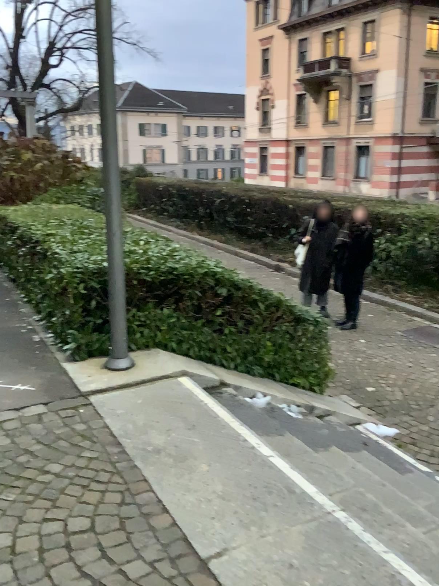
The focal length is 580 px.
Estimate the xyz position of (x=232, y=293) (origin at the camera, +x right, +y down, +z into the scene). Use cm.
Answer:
(10, 0, 482)

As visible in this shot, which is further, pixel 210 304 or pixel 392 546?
pixel 210 304

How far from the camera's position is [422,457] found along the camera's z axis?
4.58 m

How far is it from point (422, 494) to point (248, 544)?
1454 millimetres

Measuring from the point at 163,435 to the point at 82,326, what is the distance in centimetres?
157

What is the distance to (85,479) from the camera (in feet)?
9.14

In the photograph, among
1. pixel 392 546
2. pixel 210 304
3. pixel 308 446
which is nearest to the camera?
pixel 392 546

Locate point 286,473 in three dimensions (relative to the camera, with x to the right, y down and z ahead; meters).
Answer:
(0.33, 0.88, 2.83)

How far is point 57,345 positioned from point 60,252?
2.51ft

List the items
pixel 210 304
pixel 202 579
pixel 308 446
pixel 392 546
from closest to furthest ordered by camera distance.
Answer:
pixel 202 579, pixel 392 546, pixel 308 446, pixel 210 304

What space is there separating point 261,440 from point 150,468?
69 cm

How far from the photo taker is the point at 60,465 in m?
2.90

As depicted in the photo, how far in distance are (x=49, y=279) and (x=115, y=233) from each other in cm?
102

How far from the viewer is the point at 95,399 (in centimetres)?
366

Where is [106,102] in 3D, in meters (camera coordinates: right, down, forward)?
(-0.71, -1.20, 3.62)

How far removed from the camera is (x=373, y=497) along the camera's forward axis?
9.41 ft

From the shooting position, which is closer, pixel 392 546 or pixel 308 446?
pixel 392 546

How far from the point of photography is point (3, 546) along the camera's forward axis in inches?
91.3

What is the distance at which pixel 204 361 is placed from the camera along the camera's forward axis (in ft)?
15.1

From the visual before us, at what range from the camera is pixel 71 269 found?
4412mm

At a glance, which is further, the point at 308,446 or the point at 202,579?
the point at 308,446

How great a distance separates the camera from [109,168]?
3.72 m

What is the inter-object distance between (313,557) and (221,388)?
6.32 feet
